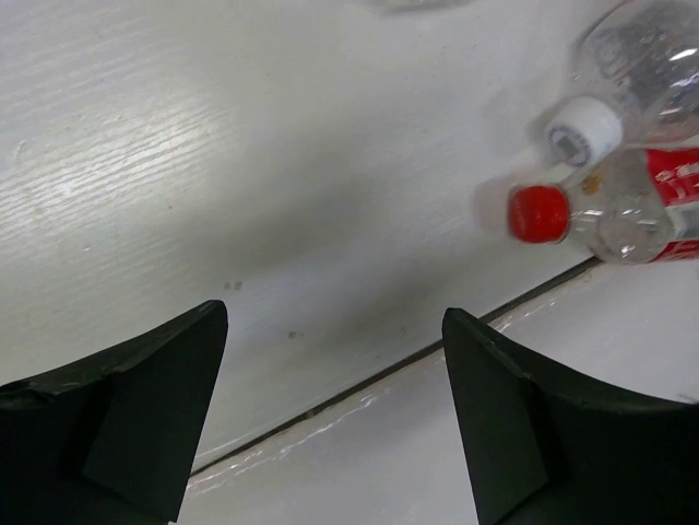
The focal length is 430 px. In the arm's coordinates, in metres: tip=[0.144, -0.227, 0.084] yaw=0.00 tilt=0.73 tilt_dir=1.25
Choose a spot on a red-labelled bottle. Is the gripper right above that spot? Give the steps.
Red-labelled bottle: at (629, 208)
Where the gripper would land: (298, 272)
Offset right in the picture ≈ 0.162 m
Offset up in the picture ≈ 0.033 m
Picture right, in the arm's axes = (cos(yaw), sin(yaw)) = (cos(0.00), sin(0.00)) = (1.000, 0.000)
Picture up, in the arm's axes = (-sin(yaw), cos(yaw)) = (0.000, 1.000)
Move = offset right × picture right + offset up × picture up = 0.162 × (1.000, 0.000) + 0.033 × (0.000, 1.000) = (0.162, 0.033) m
New position = tip + move = (0.144, -0.227) + (0.162, 0.033) = (0.306, -0.194) m
Length of the move = √(0.162² + 0.033²) = 0.165 m
Lined up (within 0.02 m)? 0.165 ≥ 0.02, so no
